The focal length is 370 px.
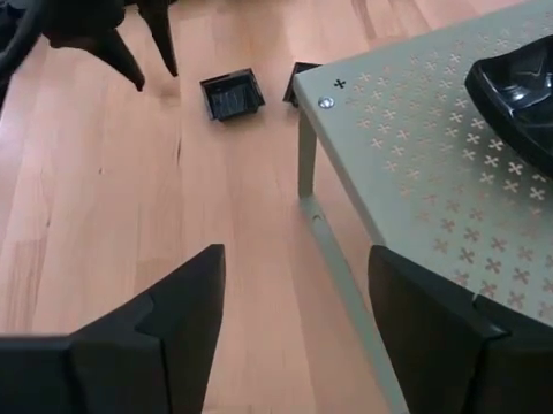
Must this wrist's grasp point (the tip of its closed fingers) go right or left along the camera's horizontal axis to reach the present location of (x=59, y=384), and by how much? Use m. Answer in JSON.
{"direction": "left", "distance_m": 0.027}

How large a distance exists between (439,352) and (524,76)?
0.17 metres

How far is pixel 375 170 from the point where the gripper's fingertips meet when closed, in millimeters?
102

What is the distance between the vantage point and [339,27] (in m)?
0.48

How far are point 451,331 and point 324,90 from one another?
0.590ft

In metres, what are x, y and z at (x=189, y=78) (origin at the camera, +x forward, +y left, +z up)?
(0.453, 0.107, 0.158)

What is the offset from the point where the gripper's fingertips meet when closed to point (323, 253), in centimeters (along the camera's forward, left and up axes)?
(22.4, -3.5, -2.3)

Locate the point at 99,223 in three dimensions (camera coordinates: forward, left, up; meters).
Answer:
(0.364, 0.176, -0.017)

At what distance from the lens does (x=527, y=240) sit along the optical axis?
6.71 inches

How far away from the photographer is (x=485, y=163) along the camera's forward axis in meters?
0.19

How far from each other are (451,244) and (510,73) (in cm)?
9.2

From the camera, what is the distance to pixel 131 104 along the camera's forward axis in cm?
44.0

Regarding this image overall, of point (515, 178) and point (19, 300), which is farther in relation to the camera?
point (19, 300)

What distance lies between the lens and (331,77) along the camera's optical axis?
0.23 metres

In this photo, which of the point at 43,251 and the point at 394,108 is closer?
the point at 394,108

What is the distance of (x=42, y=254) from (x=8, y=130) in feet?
0.62

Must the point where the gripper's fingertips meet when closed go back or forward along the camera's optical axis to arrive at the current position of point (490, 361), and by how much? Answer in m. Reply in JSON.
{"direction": "back", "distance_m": 0.050}

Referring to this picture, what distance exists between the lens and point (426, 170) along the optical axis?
0.628ft

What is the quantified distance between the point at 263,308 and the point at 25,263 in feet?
0.77

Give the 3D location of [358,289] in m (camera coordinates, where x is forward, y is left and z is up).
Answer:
(0.316, -0.069, -0.069)

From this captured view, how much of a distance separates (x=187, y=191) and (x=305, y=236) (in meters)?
0.13

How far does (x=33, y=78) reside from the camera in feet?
1.57

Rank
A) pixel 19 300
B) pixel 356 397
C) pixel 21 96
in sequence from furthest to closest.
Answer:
pixel 21 96
pixel 19 300
pixel 356 397

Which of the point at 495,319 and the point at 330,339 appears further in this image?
the point at 330,339

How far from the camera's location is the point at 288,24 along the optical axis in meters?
0.49

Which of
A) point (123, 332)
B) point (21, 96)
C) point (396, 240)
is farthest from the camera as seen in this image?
point (21, 96)

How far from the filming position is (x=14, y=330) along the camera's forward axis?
31.9 centimetres
